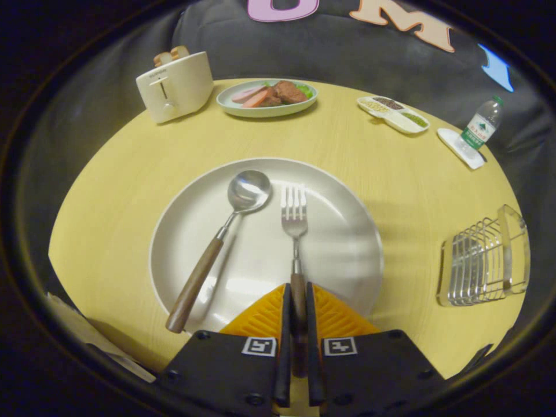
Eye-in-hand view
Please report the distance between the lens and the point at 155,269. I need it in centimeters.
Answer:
Approx. 16.0 cm.
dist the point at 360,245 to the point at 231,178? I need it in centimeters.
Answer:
Approx. 17.1 cm.
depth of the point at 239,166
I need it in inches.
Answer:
Approx. 8.7 in.
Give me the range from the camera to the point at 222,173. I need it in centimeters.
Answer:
Approx. 21.8 cm.
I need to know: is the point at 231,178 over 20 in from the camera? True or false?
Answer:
False.
